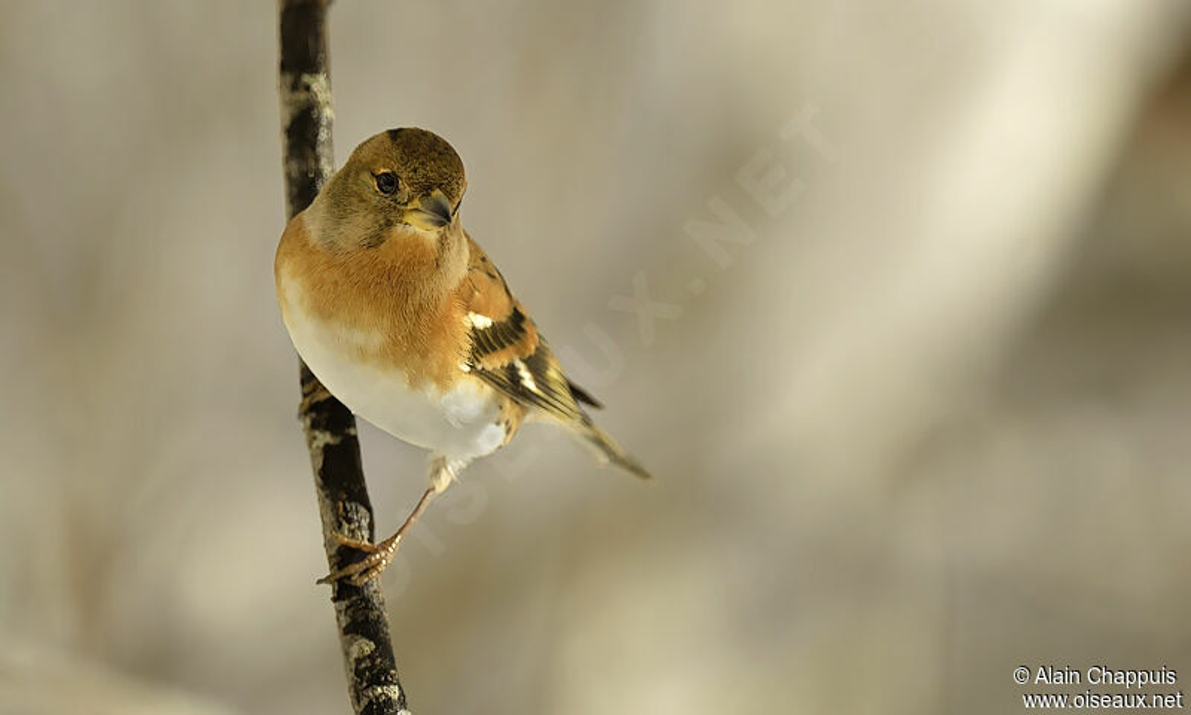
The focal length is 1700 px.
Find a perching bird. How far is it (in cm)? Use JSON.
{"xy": [417, 321], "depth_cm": 45.4}
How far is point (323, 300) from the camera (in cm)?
43.7
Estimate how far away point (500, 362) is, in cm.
49.5
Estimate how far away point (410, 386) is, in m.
0.450
